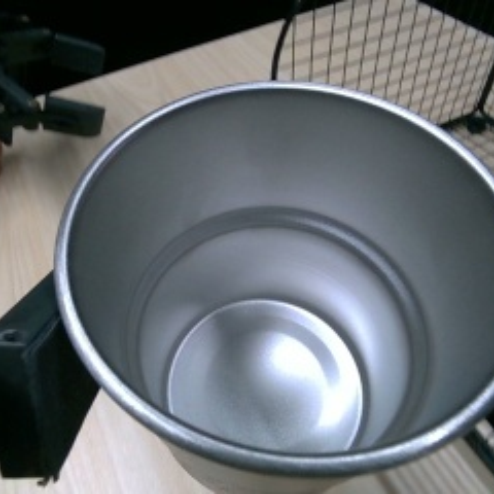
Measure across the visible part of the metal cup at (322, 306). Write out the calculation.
True span ≈ 6.7 cm
Opposite edges: (138, 122), (454, 438)
Span in pixels = √((454 − 138)² + (438 − 122)²) = 447 px
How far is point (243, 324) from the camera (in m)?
0.126
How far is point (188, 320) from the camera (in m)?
0.122
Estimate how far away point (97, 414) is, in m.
0.247
